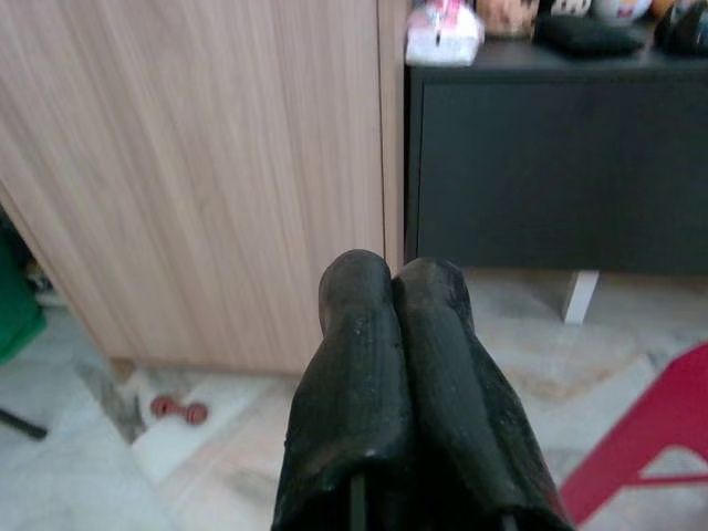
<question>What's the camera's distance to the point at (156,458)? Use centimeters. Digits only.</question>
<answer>75.8</answer>
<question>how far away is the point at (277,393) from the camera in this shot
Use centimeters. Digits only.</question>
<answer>84.6</answer>
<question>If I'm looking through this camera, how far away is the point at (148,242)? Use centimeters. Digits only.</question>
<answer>63.8</answer>
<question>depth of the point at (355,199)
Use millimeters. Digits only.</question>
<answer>545</answer>
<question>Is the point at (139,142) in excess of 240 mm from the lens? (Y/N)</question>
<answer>Y</answer>
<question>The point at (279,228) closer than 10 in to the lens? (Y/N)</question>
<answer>N</answer>
